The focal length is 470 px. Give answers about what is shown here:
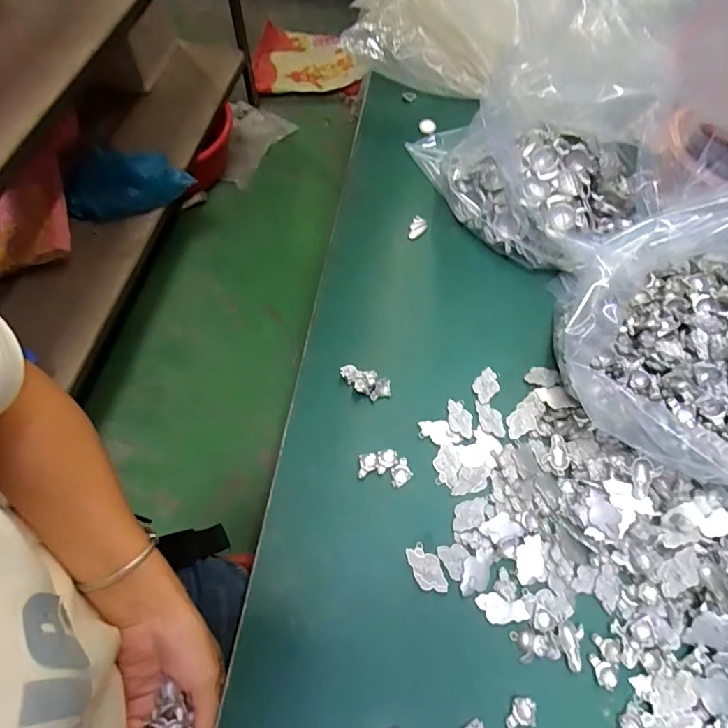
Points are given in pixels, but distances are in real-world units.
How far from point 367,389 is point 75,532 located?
0.801 feet

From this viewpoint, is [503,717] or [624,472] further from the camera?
[624,472]

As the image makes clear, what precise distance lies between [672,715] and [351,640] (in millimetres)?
225

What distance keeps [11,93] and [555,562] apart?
106.0cm

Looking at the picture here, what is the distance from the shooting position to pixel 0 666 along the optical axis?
0.176m

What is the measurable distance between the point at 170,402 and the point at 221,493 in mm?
295

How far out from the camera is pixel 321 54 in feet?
5.268

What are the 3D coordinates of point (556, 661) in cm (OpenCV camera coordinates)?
(13.8, 21.4, 33.6)

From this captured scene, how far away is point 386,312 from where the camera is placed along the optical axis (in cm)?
47.6

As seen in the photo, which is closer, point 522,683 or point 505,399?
point 522,683

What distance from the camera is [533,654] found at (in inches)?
13.26

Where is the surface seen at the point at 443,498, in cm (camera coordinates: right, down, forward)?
(6.6, 11.1, 38.6)

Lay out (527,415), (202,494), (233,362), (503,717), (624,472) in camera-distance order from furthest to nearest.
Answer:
(233,362) → (202,494) → (527,415) → (624,472) → (503,717)

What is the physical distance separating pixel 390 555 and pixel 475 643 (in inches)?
3.33

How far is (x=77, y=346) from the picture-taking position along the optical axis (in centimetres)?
114.0

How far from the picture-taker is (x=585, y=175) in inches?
19.80

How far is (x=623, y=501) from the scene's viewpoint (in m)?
0.373

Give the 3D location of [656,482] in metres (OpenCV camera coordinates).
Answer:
(0.230, 0.093, 0.367)

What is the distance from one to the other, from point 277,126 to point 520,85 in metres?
1.262

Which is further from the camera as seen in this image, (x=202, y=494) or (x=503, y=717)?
(x=202, y=494)

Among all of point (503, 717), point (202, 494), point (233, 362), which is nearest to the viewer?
point (503, 717)

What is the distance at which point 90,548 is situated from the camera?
0.335m

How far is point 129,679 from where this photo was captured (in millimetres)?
333
